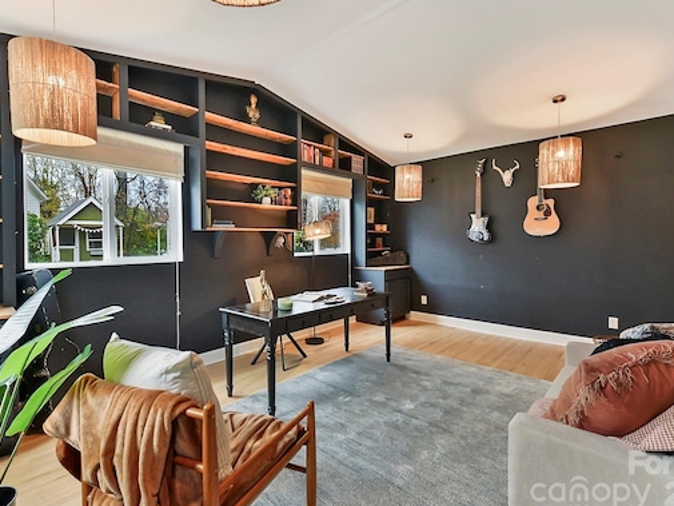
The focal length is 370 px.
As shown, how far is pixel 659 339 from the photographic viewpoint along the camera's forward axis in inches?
69.4

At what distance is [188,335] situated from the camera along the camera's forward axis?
143 inches

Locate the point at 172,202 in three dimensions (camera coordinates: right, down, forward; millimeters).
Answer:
(-1579, -493, 3543)

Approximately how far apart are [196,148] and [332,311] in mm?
1960

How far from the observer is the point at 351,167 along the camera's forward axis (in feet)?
17.0

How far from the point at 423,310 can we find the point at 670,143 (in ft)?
11.2

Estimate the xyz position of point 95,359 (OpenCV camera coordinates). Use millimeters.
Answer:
(-2028, 891, 3131)

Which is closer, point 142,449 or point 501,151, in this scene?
point 142,449

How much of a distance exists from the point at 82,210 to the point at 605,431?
3.58 m

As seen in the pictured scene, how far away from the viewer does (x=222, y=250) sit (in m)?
3.89

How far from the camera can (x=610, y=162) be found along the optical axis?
157 inches

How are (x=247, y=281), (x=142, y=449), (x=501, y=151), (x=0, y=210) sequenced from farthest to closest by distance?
(x=501, y=151)
(x=247, y=281)
(x=0, y=210)
(x=142, y=449)

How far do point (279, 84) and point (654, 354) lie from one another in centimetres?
362

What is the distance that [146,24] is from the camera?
2.41m

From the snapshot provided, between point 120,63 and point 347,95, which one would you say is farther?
point 347,95

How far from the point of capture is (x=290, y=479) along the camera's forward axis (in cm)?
196

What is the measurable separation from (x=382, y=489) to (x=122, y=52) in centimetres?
344

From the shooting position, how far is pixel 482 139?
4548 millimetres

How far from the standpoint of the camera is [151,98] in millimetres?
3119

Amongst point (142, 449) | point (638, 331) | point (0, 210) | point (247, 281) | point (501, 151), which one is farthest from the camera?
point (501, 151)

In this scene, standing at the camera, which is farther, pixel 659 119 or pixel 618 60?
pixel 659 119

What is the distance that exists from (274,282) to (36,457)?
2609 millimetres

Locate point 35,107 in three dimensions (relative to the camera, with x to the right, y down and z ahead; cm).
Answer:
(-145, -70, 176)
